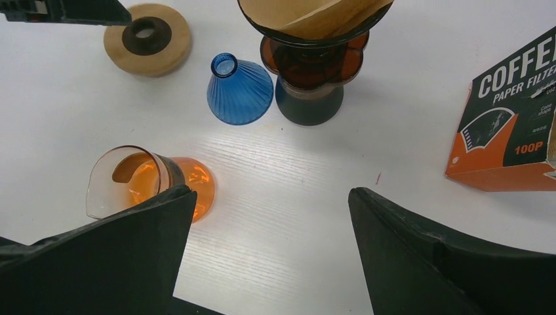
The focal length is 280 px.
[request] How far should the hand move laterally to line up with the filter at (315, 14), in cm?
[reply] right by 2.4 centimetres
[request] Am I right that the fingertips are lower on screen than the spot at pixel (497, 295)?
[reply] no
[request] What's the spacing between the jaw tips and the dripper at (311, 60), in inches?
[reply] 4.9 inches
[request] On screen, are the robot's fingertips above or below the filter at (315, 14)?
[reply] below
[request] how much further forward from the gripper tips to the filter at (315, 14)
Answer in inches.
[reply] 3.0 inches
